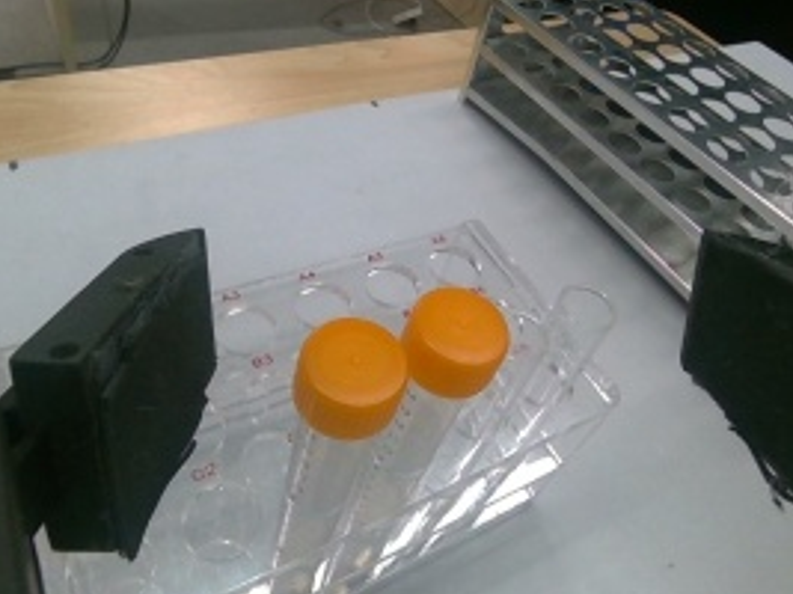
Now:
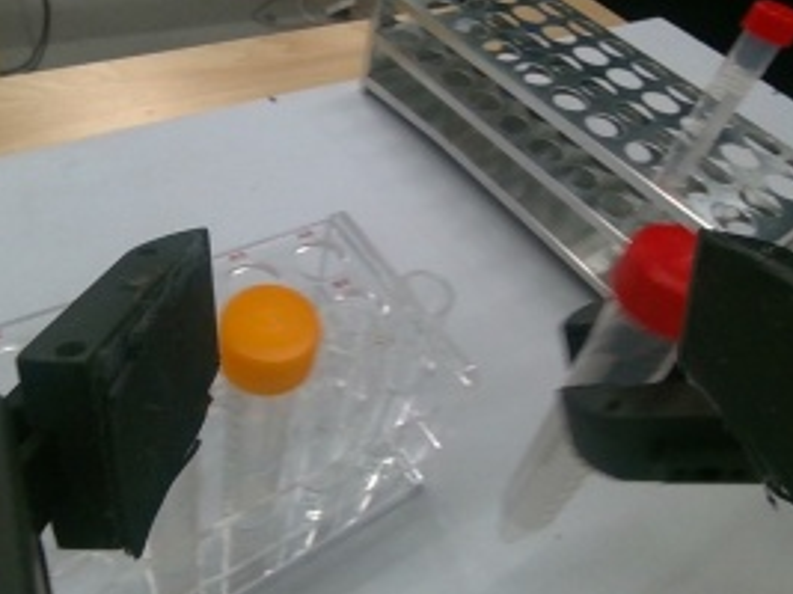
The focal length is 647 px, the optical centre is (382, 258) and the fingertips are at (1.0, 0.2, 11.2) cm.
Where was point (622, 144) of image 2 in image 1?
[745, 168]
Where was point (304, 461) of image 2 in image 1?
[448, 465]
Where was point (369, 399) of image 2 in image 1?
[508, 407]
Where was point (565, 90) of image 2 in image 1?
[682, 111]
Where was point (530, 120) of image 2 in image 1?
[639, 138]
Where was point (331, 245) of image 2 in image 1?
[462, 252]
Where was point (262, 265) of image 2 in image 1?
[400, 268]
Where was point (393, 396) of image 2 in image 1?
[529, 406]
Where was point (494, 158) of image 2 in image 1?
[594, 174]
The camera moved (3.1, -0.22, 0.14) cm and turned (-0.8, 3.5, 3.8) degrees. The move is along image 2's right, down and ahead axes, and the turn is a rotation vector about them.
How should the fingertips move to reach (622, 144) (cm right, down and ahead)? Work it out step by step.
In image 1: (745, 168)
Lens distortion: small
Corrected for the turn = (745, 168) rotated by (0.8, -3.5, -3.8) degrees = (689, 140)
Disparity in x = 689 - 622 = 67 px
Pixels from centre = 689 - 382 = 307 px
Depth = (focal length * move right - pixels from centre * move ahead) / disparity = (647 * 3.1 - 307 * 0.14) / 67 = (2005.7 - 42.98) / 67 = 1962.72 / 67 = 29.3 cm
Right of the camera = (x - centre x) * depth / focal length = (622 - 382) * 29.3 / 647 = 10.9 cm
Down from the camera = (y - centre y) * depth / focal length = (144 - 258) * 29.3 / 647 = -5.2 cm
From the fingertips = (right, down, depth) - fingertips = (10.9, -5.2, 29.3) - (1.0, 0.2, 11.2) = (9.9, -5.4, 18.1) cm
If I closed now, would that point be between the fingertips? no
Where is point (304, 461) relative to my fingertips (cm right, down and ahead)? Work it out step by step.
In image 1: (448, 465)
Lens distortion: small
Corrected for the turn = (448, 465) rotated by (0.8, -3.5, -3.8) degrees = (421, 451)
Disparity in x = 421 - 304 = 117 px
Pixels from centre = 421 - 382 = 39 px
Depth = (focal length * move right - pixels from centre * move ahead) / disparity = (647 * 3.1 - 39 * 0.14) / 117 = (2005.7 - 5.46) / 117 = 2000.24 / 117 = 17.1 cm
Right of the camera = (x - centre x) * depth / focal length = (304 - 382) * 17.1 / 647 = -2.1 cm
Down from the camera = (y - centre y) * depth / focal length = (461 - 258) * 17.1 / 647 = 5.4 cm
From the fingertips = (right, down, depth) - fingertips = (-2.1, 5.4, 17.1) - (1.0, 0.2, 11.2) = (-3.1, 5.2, 5.9) cm
If I closed now, would that point be between the fingertips? no
